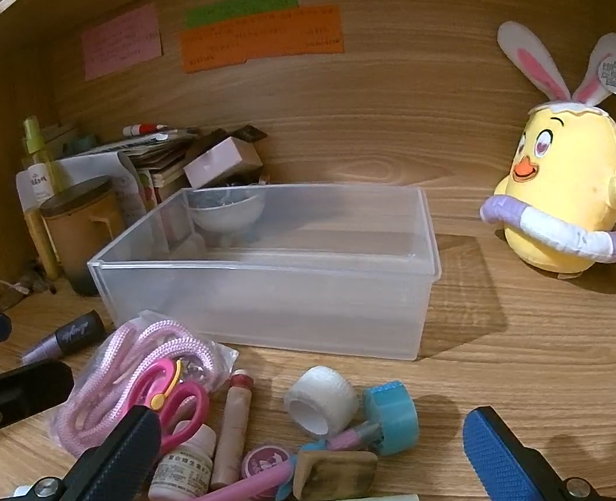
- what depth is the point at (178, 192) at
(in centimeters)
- 37.4cm
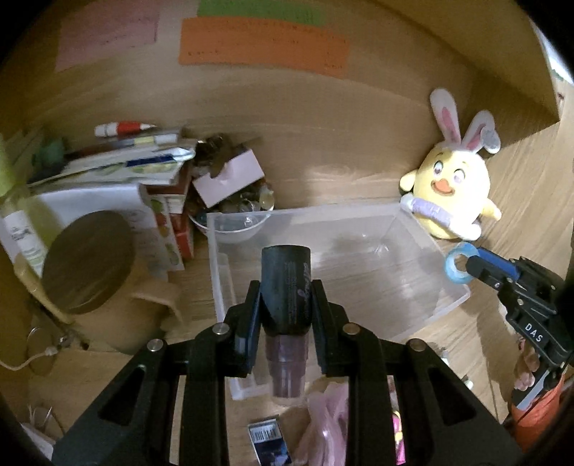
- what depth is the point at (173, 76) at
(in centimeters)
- 17.8cm
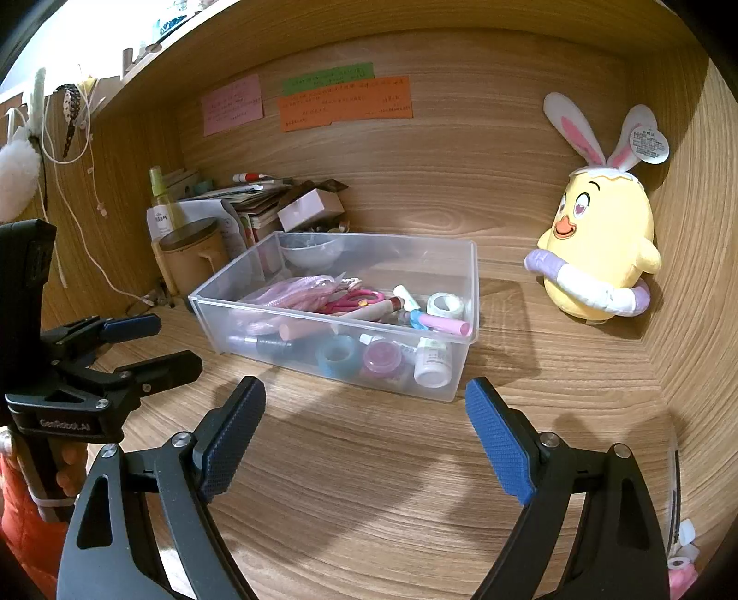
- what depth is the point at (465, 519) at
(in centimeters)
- 13.4cm
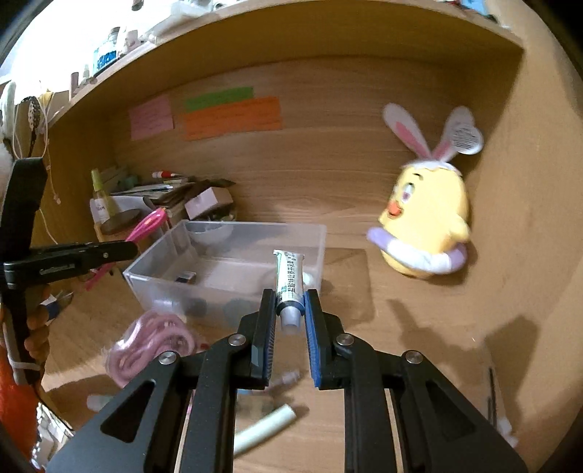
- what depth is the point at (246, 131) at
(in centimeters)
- 38.1cm
